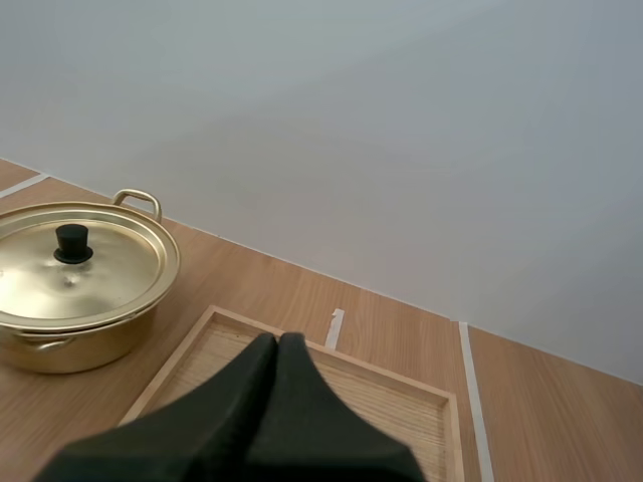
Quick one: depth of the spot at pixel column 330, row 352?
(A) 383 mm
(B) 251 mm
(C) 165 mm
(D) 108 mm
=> (A)
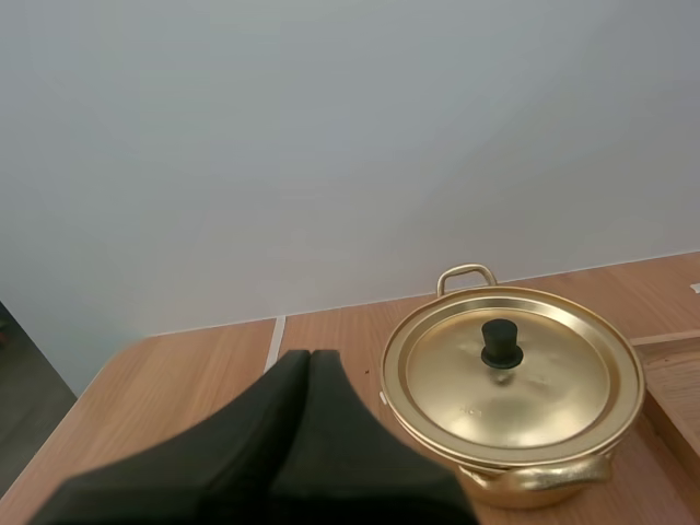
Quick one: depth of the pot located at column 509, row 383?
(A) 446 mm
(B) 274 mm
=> (B)
